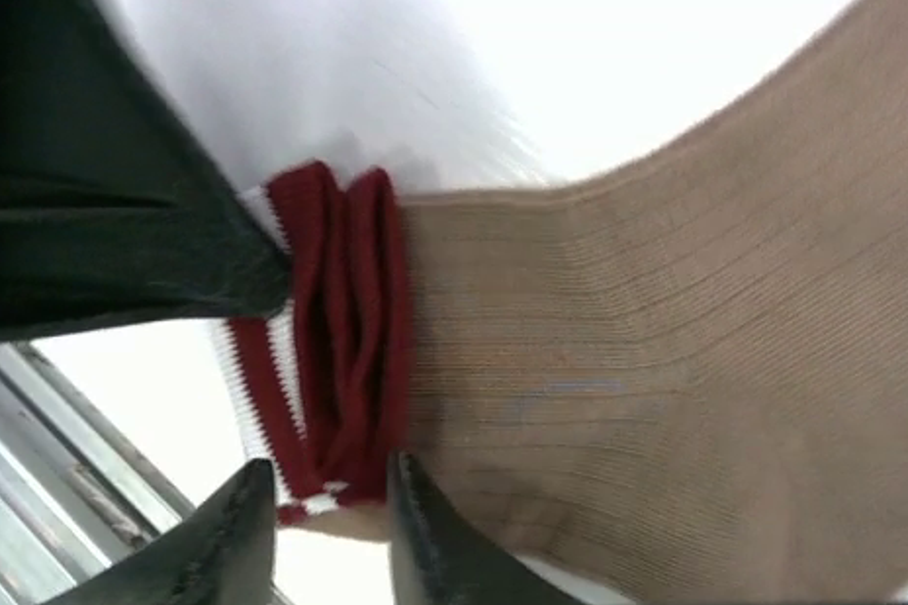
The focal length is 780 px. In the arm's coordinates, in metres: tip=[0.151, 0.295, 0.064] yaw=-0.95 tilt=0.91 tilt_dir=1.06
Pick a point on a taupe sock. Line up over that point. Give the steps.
Taupe sock: pixel (707, 388)
Spot straight below the gripper: (399, 448)
Gap right in the image ≈ 0.063 m
Gap up in the image ≈ 0.015 m
Image right, in the arm's axes = (cos(yaw), sin(yaw)) = (cos(-0.95), sin(-0.95)) = (0.582, -0.813)
Image up, in the arm's axes = (-sin(yaw), cos(yaw)) = (0.813, 0.582)
Move = gap right × image right + gap up × image up = 0.063 × (0.582, -0.813) + 0.015 × (0.813, 0.582) = (0.049, -0.042) m
Target = tip + move = (0.151, 0.295) + (0.049, -0.042) = (0.200, 0.253) m
Length of the move = √(0.049² + (-0.042)²) = 0.065 m
Already lined up (within 0.02 m)? 0.065 ≥ 0.02, so no
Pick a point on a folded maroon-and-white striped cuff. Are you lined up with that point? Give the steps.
Folded maroon-and-white striped cuff: pixel (345, 320)
Spot straight below the gripper: (399, 448)
Gap right in the image ≈ -0.011 m
Gap up in the image ≈ 0.029 m
Image right, in the arm's axes = (cos(yaw), sin(yaw)) = (cos(-0.95), sin(-0.95)) = (0.582, -0.813)
Image up, in the arm's axes = (-sin(yaw), cos(yaw)) = (0.813, 0.582)
Move = gap right × image right + gap up × image up = -0.011 × (0.582, -0.813) + 0.029 × (0.813, 0.582) = (0.017, 0.026) m
Target = tip + move = (0.151, 0.295) + (0.017, 0.026) = (0.168, 0.321) m
Length of the move = √(0.017² + 0.026²) = 0.031 m
Lined up (within 0.02 m)? 0.031 ≥ 0.02, so no
